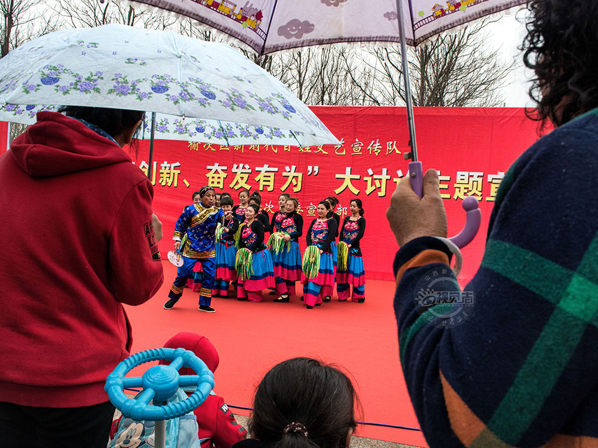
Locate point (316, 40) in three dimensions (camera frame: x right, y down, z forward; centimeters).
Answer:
(7, -75, 212)

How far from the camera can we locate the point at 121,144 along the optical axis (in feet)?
5.93

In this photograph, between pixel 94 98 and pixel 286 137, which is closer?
pixel 94 98

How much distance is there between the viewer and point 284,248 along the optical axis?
799 cm

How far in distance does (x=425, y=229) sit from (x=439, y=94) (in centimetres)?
1579

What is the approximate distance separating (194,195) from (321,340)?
371 centimetres

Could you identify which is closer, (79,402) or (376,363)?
(79,402)

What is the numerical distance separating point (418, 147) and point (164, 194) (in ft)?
18.3

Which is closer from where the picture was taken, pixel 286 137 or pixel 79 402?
pixel 79 402

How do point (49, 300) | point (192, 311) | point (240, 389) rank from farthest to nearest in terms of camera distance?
point (192, 311)
point (240, 389)
point (49, 300)

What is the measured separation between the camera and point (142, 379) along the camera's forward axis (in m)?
1.22

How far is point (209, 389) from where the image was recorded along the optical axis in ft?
3.75

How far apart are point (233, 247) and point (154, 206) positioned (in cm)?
428

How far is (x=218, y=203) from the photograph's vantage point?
785cm

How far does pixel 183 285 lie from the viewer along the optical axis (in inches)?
265

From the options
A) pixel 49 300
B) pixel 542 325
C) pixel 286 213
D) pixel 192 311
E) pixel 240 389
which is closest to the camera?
pixel 542 325

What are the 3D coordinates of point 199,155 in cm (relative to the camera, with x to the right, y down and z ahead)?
(-212, -145, 1110)

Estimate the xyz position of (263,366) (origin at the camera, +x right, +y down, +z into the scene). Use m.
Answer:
(-0.30, 1.19, 4.31)

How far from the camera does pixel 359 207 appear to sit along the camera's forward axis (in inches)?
314

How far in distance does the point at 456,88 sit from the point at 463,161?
7.44 meters

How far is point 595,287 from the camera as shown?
1.83 ft

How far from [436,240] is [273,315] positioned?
599 cm

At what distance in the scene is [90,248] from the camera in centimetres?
149
